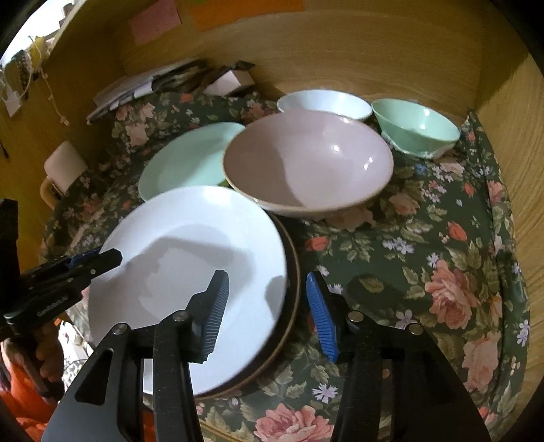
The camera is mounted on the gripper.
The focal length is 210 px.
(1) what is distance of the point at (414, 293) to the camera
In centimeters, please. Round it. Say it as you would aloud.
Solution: twelve centimetres
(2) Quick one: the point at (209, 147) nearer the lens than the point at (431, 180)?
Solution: no
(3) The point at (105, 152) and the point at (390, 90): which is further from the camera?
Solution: the point at (105, 152)
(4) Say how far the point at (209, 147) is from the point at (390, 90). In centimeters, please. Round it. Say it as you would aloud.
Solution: thirty-three centimetres
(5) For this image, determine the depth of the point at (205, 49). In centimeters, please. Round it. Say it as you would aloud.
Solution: twenty-nine centimetres
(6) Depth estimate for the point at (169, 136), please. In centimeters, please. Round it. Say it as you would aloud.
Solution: thirty-four centimetres
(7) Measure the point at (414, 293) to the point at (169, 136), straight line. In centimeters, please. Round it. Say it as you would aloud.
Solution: forty-two centimetres
